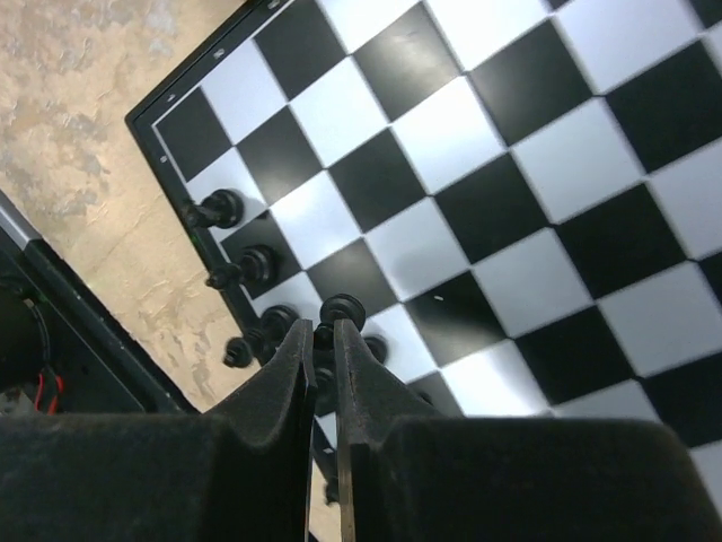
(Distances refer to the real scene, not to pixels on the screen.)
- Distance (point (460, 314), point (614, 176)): 3 in
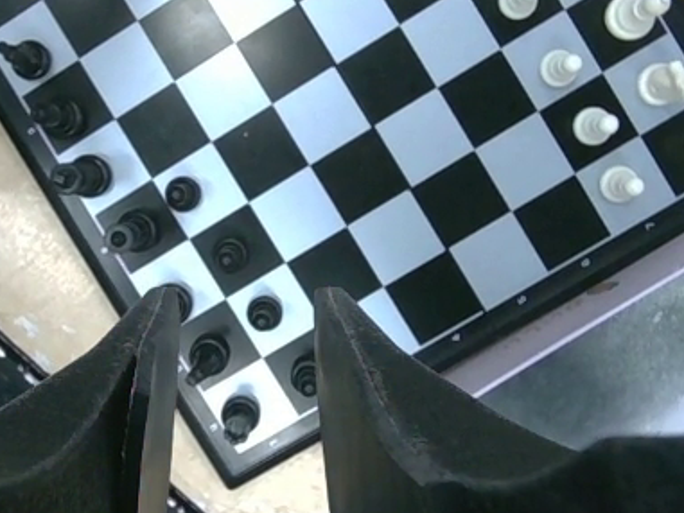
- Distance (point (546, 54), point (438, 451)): 12 in
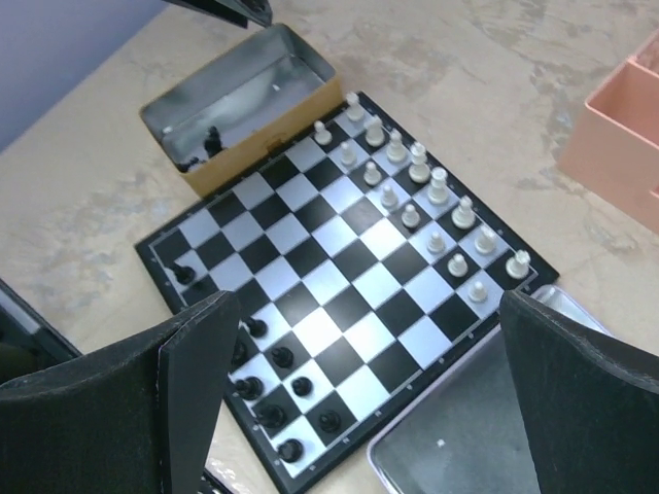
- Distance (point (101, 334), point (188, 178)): 7 in
